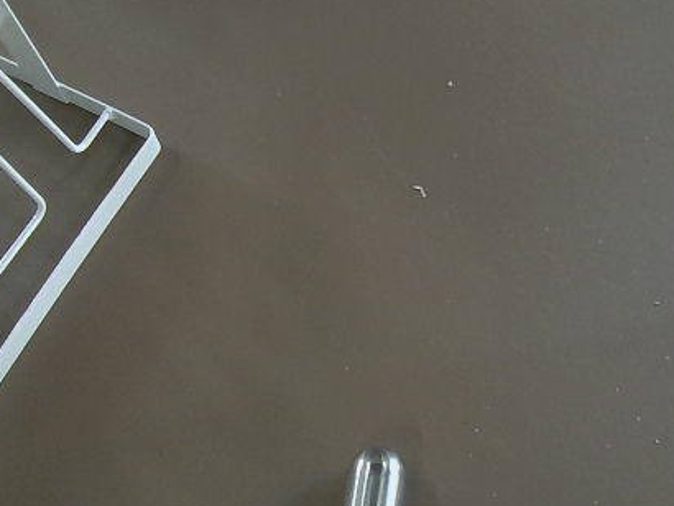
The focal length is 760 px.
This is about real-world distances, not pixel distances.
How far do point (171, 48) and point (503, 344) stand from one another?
0.743ft

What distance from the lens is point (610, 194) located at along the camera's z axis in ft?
1.21

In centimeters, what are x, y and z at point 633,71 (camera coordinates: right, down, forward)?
(15.5, -9.5, 39.5)

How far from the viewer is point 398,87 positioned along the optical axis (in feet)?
1.29

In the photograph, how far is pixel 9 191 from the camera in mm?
371

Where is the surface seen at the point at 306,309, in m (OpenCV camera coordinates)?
(-0.014, 0.026, 0.349)

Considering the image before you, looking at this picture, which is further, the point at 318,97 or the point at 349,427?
the point at 318,97

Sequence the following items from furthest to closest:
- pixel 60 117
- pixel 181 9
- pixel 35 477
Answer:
pixel 181 9 → pixel 60 117 → pixel 35 477

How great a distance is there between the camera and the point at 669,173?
37.2 cm

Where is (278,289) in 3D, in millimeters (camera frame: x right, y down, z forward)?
(-27, 17, 353)

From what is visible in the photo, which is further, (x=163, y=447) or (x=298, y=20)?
(x=298, y=20)

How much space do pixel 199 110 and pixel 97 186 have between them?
62 millimetres

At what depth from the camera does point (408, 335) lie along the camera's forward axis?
34.3 centimetres

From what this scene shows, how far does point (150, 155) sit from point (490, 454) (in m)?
0.21

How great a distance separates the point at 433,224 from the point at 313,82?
98 mm

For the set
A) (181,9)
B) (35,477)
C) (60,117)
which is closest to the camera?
(35,477)

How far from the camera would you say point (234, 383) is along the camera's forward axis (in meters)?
0.34

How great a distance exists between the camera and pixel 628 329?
34.2 cm

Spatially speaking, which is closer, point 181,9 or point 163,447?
point 163,447

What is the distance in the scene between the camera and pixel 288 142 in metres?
0.38

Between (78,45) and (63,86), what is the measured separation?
3.9 cm

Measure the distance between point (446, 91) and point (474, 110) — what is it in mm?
18

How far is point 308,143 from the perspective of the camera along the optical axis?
382 mm
